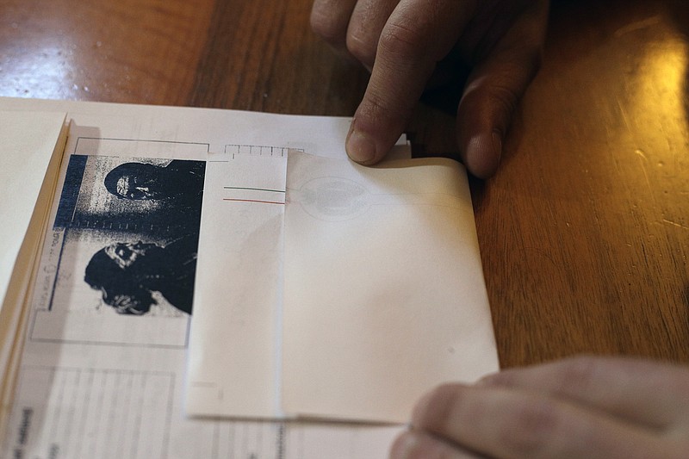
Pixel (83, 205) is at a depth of 36.9 cm.
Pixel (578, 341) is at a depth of 35.0 cm.
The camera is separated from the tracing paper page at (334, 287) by 34.7 cm.
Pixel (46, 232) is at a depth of 35.9 cm.
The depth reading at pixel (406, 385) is 32.8 cm.
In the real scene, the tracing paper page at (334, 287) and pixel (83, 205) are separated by 11.7 cm, point to point.
